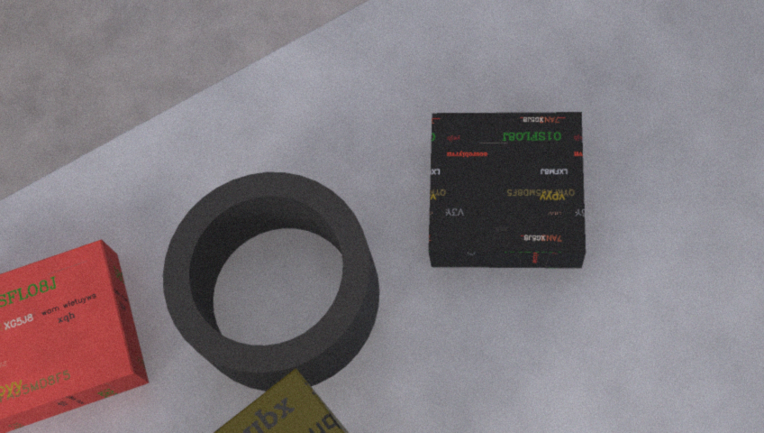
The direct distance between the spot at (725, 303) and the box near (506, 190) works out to 12.4 cm.
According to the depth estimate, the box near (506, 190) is 53.3 cm from the camera.
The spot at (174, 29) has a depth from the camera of 171.8 cm.
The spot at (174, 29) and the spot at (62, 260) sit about 123.1 cm from each other.
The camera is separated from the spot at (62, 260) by 54.5 cm.
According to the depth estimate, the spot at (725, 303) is 53.0 cm from the camera.
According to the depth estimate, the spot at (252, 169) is 58.2 cm from the camera.
